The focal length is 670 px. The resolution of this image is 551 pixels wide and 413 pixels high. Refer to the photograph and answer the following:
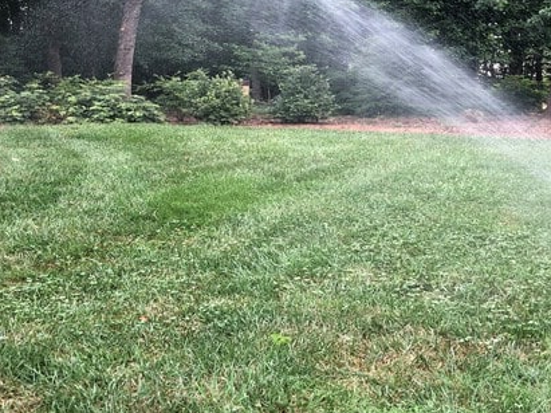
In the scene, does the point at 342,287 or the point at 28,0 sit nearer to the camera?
the point at 342,287

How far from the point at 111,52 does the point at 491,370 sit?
63.8 ft

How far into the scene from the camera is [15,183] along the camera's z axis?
20.1ft

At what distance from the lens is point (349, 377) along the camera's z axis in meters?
2.55

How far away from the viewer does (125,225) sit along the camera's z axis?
470cm

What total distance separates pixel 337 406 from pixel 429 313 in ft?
3.29

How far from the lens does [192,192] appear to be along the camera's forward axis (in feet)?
19.0

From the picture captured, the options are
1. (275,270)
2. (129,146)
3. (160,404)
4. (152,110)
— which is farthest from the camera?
(152,110)

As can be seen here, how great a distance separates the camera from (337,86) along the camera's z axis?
17.4m

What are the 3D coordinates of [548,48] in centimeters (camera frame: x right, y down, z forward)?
(576, -336, 1470)

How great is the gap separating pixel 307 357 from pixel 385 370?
0.30 metres

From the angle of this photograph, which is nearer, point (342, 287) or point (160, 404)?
point (160, 404)

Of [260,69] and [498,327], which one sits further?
[260,69]

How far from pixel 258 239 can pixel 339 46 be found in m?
14.6

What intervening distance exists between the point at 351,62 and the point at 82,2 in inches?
318

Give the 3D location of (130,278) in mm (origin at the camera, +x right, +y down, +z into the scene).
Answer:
(-795, 392, 3597)

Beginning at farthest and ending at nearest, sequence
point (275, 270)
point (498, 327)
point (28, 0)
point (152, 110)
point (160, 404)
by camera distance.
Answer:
1. point (28, 0)
2. point (152, 110)
3. point (275, 270)
4. point (498, 327)
5. point (160, 404)

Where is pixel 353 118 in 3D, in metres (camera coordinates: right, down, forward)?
(1.81, -2.09, 16.00)

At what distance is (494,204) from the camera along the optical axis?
5.48 metres

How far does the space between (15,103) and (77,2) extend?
6426 millimetres

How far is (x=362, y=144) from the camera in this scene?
9.61m

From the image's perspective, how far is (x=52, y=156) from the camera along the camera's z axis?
25.8 ft

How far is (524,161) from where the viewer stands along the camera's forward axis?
801 cm
